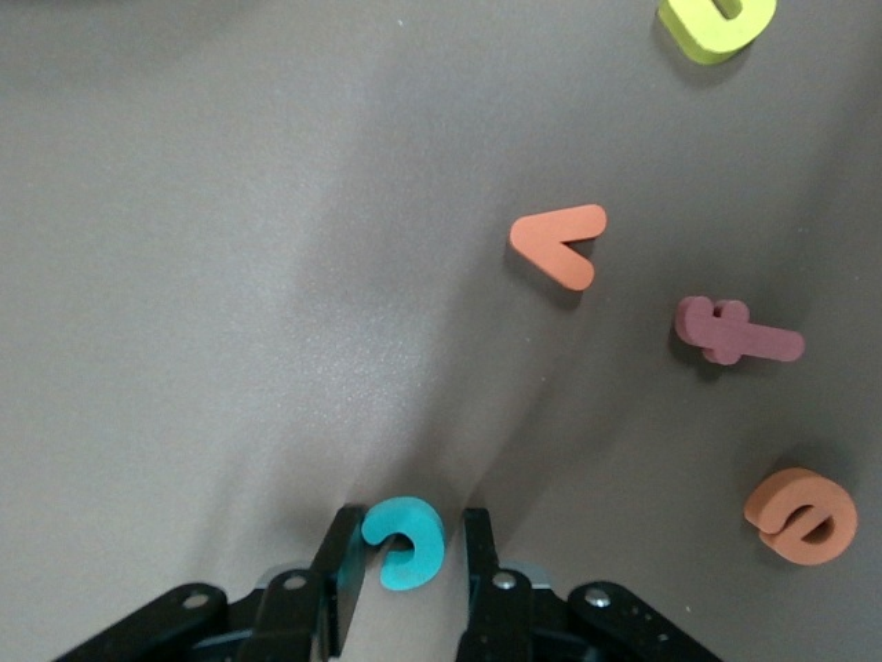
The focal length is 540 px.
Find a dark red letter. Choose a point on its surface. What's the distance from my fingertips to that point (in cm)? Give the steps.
Where the fingertips would meet: pixel (411, 539), depth ≈ 16.4 cm
Dark red letter: pixel (735, 331), depth ≈ 14.4 cm
Forward = object depth - fingertip depth = 14.4 - 16.4 = -2.0 cm
Right of the fingertips ≈ 8.9 cm
Down from the fingertips ≈ -6.4 cm
Total distance = sqrt(forward^2 + right^2 + down^2) = sqrt((-2.0)^2 + 8.9^2 + (-6.4)^2) = 11.1 cm
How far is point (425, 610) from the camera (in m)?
0.158
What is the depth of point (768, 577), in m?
0.155
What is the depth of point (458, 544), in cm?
15.6
